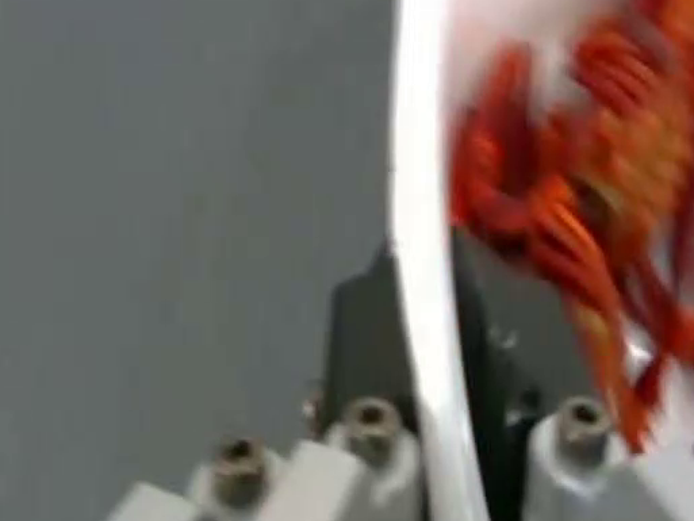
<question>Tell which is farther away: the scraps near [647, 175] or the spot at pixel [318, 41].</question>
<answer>The spot at pixel [318, 41].</answer>
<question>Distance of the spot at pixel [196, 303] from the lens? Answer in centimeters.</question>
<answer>17.8 cm.</answer>
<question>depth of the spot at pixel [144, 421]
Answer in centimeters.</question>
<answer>16.9 cm.</answer>
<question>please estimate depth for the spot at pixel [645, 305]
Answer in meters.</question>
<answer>0.169 m.</answer>
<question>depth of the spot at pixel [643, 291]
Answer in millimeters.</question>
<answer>168 mm.</answer>
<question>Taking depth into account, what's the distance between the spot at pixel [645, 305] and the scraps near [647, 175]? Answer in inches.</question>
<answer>1.0 in.</answer>
